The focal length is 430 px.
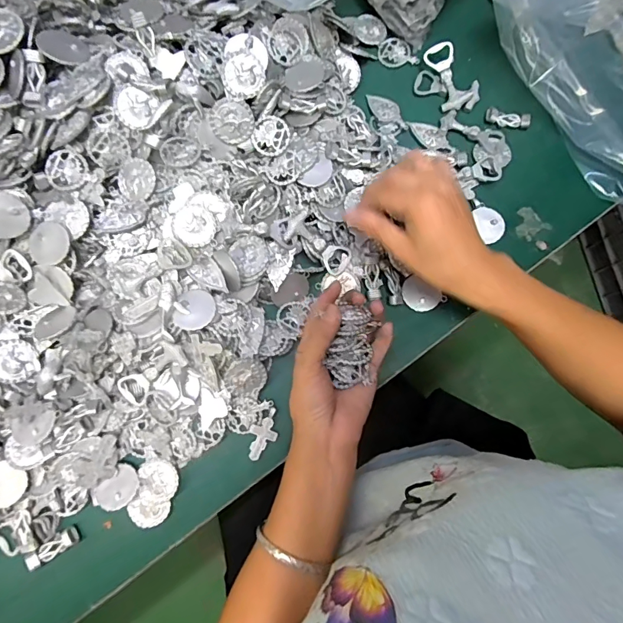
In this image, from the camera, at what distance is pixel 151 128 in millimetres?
369

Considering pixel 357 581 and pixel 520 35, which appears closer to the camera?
pixel 357 581

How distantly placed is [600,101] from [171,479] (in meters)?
0.557

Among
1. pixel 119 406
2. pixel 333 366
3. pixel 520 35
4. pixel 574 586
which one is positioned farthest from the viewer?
pixel 520 35

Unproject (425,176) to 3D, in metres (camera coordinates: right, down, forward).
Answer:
(0.086, -0.102, 0.320)

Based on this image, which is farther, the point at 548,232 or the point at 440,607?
the point at 548,232

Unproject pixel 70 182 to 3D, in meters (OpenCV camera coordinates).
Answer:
(-0.204, -0.110, 0.364)

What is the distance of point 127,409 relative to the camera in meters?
0.387

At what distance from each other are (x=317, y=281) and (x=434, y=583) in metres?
0.265

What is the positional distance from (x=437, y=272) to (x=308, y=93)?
20.6 centimetres

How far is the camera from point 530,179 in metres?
0.436

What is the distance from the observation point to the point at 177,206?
1.218ft

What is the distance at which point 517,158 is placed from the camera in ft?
1.430

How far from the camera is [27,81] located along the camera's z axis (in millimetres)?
344

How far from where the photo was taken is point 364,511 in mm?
358

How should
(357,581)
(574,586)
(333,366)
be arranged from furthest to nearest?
(333,366), (357,581), (574,586)

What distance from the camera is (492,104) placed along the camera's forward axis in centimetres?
44.6

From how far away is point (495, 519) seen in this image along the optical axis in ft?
0.742

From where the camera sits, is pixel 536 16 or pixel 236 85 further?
pixel 536 16

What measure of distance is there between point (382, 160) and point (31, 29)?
0.318 meters

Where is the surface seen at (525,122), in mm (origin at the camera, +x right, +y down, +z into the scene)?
(222, -197, 441)

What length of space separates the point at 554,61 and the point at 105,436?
0.563m

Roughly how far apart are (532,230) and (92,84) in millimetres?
419
